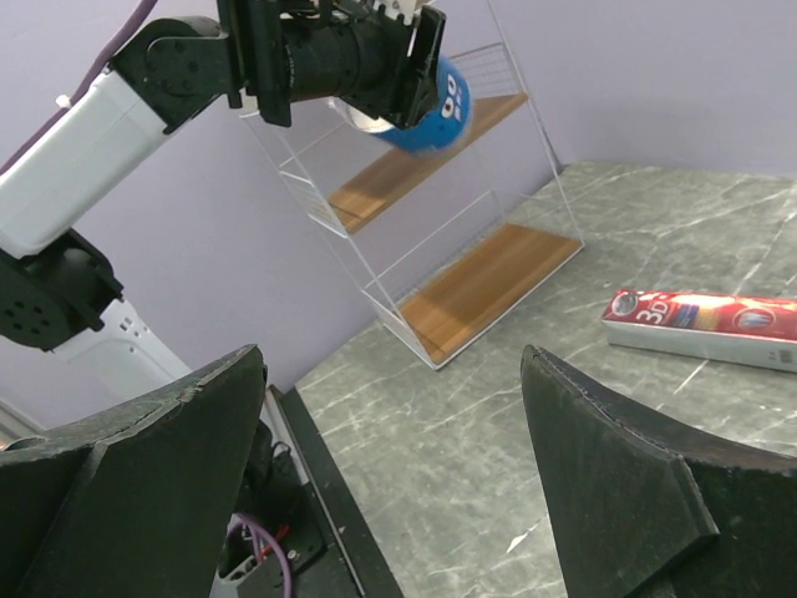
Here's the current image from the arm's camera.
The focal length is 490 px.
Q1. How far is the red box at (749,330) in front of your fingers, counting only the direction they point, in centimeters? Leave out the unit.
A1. 18.9

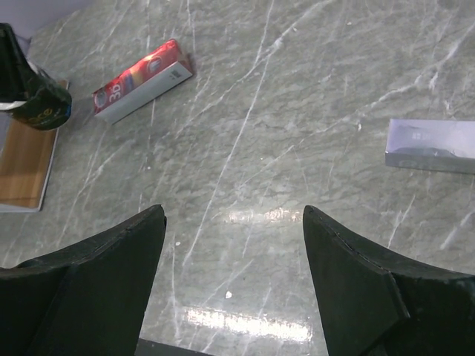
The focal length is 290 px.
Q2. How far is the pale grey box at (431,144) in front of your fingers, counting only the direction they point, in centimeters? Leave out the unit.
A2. 11.8

